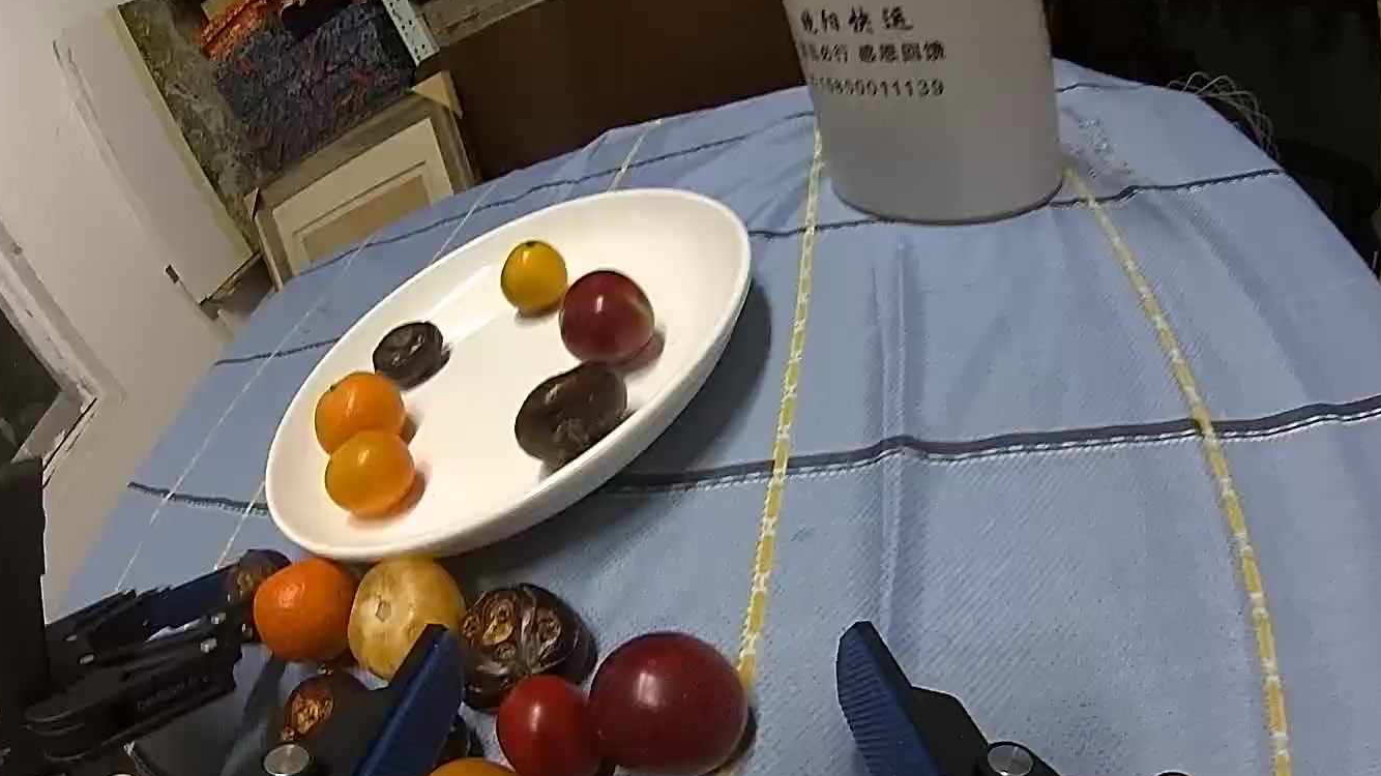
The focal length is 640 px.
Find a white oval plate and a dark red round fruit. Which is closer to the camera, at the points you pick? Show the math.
White oval plate: pixel (679, 246), depth ~ 30.7 cm
Dark red round fruit: pixel (668, 704), depth ~ 13.7 cm
Compare the depths: 13.7 < 30.7
Answer: dark red round fruit
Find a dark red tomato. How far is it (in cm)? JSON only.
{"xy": [547, 737], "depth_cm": 15.1}
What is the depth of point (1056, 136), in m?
0.250
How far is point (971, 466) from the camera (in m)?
0.184
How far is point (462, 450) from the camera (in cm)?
27.4
